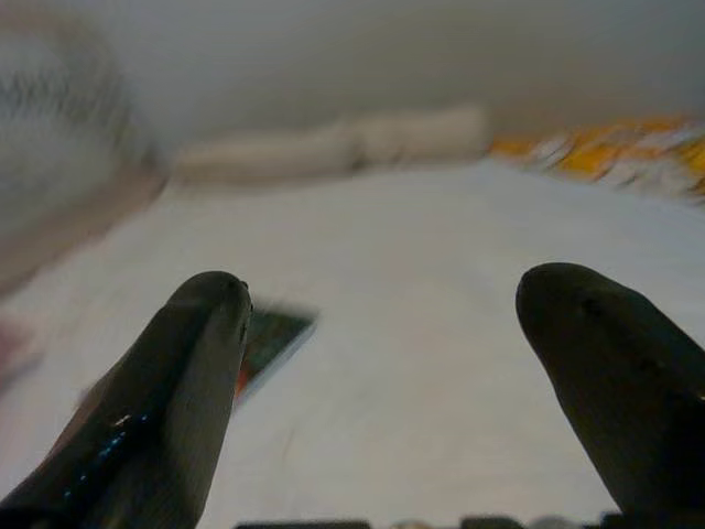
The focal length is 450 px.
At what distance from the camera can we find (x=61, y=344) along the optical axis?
0.513m

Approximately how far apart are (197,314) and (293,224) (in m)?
0.752

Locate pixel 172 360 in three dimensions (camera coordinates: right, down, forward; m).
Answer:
(-0.026, 0.014, 0.066)

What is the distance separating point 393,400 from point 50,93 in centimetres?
99.1

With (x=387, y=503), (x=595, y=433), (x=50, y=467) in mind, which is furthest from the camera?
(x=387, y=503)

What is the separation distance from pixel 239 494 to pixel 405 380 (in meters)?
0.164

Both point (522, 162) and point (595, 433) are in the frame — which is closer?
point (595, 433)

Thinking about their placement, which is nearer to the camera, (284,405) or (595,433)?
(595,433)

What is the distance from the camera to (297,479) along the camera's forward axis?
12.35 inches

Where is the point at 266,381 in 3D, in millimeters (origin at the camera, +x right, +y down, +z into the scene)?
(-79, 109, 411)

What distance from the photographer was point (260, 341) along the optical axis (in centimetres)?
47.0

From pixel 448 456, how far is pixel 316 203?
663 mm

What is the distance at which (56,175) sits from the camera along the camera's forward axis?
2.963 feet

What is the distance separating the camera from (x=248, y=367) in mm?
432

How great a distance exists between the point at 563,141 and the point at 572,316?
3.814ft

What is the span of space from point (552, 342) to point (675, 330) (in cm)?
2.4

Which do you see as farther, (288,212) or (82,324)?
(288,212)

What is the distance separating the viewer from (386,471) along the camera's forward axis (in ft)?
1.033

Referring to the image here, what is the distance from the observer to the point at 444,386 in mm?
389

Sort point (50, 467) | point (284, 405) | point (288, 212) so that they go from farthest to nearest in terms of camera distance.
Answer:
1. point (288, 212)
2. point (284, 405)
3. point (50, 467)

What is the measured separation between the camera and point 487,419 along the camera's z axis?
1.148ft

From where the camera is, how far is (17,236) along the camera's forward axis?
79.7 cm

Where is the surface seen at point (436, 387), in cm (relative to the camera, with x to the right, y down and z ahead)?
(7.3, 10.8, 38.8)
